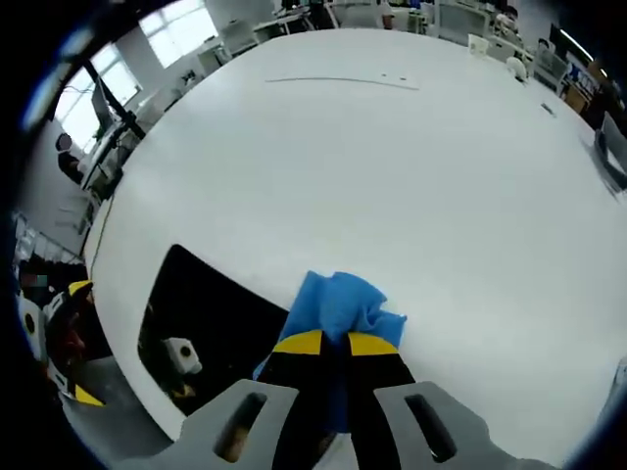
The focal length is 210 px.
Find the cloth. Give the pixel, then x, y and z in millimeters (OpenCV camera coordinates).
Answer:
(338, 304), at (8, 36, 108)

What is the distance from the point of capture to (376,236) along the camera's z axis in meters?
0.157

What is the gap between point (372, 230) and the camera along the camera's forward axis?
0.159 meters

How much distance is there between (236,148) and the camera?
0.776 ft

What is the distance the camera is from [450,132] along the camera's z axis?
0.621 ft

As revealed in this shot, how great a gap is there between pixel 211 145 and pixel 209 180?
3.22 inches

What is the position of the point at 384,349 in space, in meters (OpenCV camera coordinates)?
(0.029, 0.054, 0.086)

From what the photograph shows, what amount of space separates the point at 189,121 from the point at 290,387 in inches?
19.74

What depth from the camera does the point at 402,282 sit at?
139mm

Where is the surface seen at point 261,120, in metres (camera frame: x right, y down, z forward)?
(-0.090, -0.168, 0.253)

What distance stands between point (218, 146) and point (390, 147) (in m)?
0.231

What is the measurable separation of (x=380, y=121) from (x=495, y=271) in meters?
0.200

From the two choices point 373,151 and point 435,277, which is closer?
point 435,277

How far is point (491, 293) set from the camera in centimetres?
12.0

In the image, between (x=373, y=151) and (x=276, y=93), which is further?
(x=276, y=93)

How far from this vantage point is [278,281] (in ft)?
0.511

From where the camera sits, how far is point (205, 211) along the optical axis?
0.202m

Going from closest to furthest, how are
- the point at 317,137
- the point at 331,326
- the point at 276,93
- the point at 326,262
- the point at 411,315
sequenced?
the point at 331,326
the point at 411,315
the point at 326,262
the point at 317,137
the point at 276,93
